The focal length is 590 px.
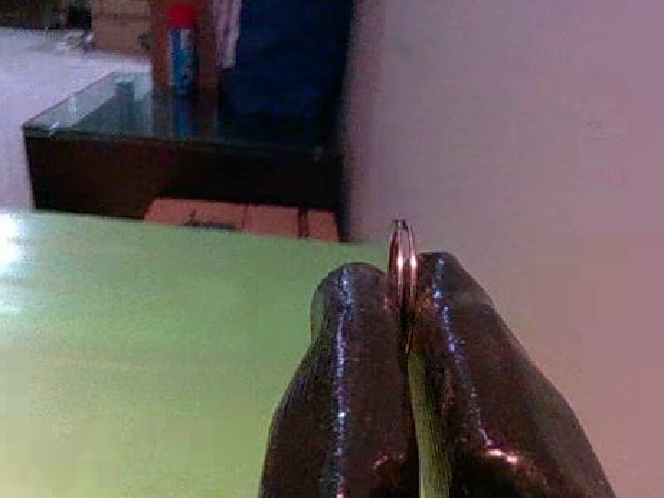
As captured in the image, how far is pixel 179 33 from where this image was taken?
1.19m

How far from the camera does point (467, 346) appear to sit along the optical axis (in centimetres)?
7.1

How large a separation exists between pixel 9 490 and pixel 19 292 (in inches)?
8.70

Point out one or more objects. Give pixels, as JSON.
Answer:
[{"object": "thin metal key ring", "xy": [402, 249]}]

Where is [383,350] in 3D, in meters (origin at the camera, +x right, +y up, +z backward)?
(0.007, -0.013, -0.072)

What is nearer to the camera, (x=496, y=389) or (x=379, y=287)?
(x=496, y=389)

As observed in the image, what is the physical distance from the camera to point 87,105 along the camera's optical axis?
3.394 ft

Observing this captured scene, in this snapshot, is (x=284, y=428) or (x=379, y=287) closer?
(x=284, y=428)

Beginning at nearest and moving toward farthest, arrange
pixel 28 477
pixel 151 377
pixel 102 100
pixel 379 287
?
pixel 379 287 < pixel 28 477 < pixel 151 377 < pixel 102 100

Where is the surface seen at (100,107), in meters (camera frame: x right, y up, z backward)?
(-0.407, 0.249, -1.036)

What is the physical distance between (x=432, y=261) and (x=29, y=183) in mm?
992

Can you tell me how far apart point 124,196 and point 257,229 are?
0.800 feet

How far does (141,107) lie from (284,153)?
0.30 meters

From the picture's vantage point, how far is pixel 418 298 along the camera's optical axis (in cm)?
8.6

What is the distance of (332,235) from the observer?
916mm

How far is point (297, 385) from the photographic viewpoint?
6.9 cm

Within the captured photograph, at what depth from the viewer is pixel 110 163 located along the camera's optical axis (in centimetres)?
94.0

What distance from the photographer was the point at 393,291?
0.09 m
